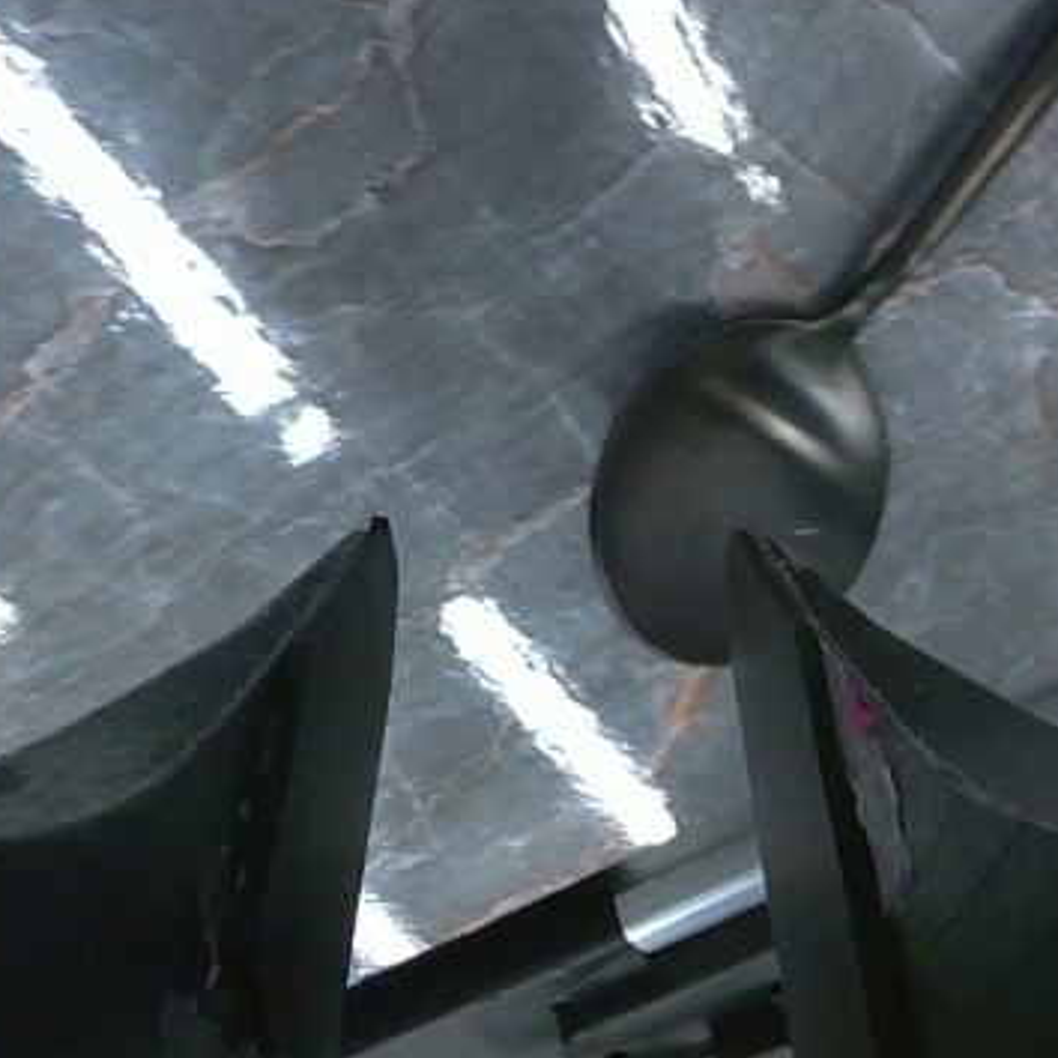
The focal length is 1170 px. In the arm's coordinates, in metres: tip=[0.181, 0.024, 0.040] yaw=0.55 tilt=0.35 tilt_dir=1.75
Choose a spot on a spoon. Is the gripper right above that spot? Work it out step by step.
Spoon: pixel (754, 434)
Where the gripper would land: (531, 419)
Gap right in the image ≈ 0.032 m
Gap up in the image ≈ 0.002 m
Image right, in the arm's axes = (cos(yaw), sin(yaw)) = (cos(0.55), sin(0.55)) = (0.853, 0.523)
Image up, in the arm's axes = (-sin(yaw), cos(yaw)) = (-0.523, 0.853)
Move = gap right * image right + gap up * image up = 0.032 * (0.853, 0.523) + 0.002 * (-0.523, 0.853) = (0.026, 0.018) m
Target = tip + move = (0.181, 0.024) + (0.026, 0.018) = (0.207, 0.042) m
Distance to move = sqrt(0.026^2 + 0.018^2) = 0.032 m
Lined up (within 0.02 m)? 0.032 >= 0.02, so no
